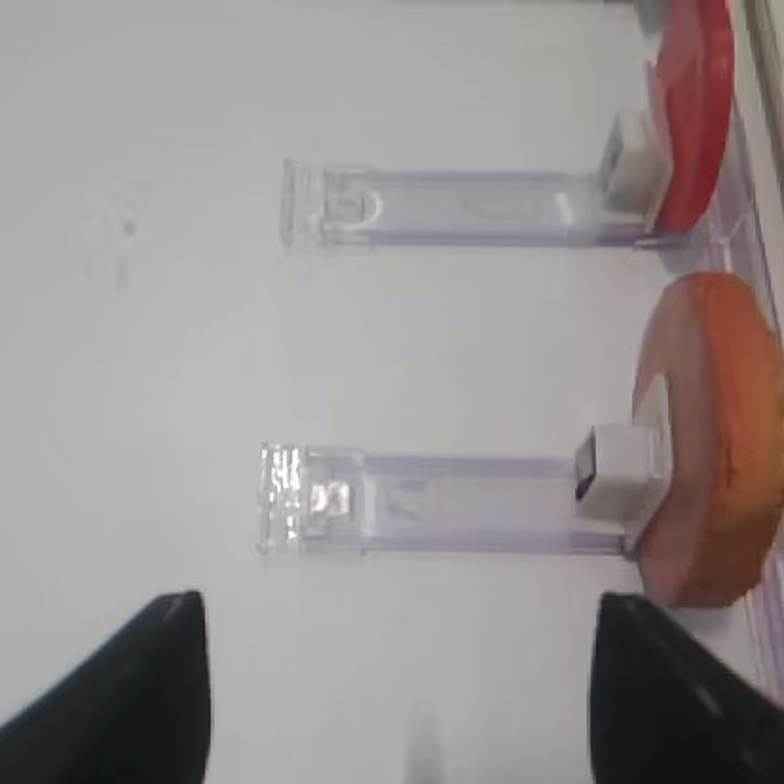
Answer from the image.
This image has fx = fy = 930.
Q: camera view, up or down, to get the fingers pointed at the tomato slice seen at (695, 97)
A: To point right at the tomato slice seen at (695, 97), the image-frame shift for the gripper is up.
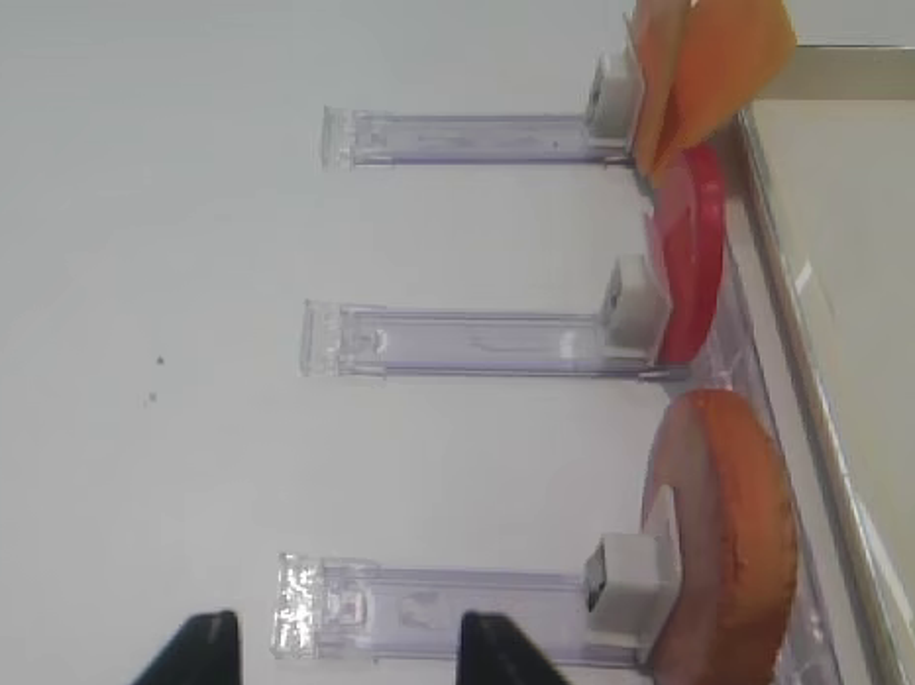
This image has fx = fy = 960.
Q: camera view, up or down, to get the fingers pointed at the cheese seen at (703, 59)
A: To point right at the cheese seen at (703, 59), the image-frame shift for the gripper is up.
